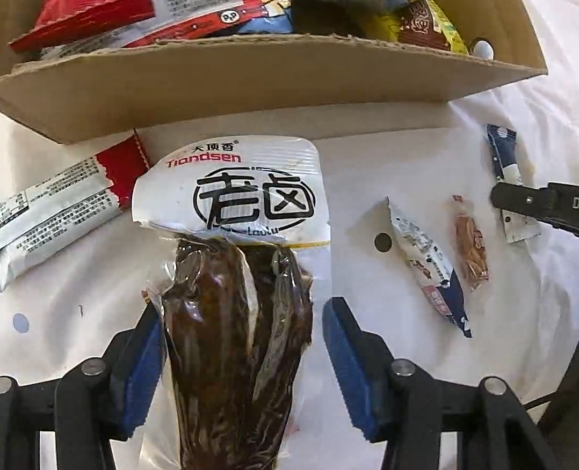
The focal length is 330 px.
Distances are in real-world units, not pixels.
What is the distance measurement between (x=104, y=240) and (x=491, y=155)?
0.24m

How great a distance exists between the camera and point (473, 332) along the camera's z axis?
0.566 ft

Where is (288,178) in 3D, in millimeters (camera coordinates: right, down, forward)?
(0, -20, 119)

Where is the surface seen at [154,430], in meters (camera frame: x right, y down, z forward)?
(-0.054, 0.084, 0.114)

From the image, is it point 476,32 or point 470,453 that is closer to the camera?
point 470,453

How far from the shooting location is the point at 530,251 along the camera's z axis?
19.5cm

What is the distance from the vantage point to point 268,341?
0.341 ft

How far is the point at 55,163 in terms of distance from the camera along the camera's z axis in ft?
0.41

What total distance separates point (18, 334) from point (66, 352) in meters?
0.03

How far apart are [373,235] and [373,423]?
0.11 m

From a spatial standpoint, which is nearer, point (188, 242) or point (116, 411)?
point (116, 411)

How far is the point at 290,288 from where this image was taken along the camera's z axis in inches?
4.29

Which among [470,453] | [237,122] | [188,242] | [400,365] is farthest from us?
[237,122]

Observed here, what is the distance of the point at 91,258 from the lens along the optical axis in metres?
0.13

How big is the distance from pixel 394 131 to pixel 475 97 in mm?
96

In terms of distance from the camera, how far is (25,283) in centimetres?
11.4

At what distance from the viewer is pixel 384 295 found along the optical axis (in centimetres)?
16.2

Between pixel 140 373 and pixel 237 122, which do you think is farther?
pixel 237 122

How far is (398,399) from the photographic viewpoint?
0.240 feet

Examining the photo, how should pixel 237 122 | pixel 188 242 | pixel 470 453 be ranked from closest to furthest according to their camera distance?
1. pixel 470 453
2. pixel 188 242
3. pixel 237 122

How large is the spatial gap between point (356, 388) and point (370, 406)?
11 millimetres

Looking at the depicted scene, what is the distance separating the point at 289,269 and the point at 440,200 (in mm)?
120

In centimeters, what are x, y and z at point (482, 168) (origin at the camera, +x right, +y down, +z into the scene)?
(13.4, -4.3, 19.7)
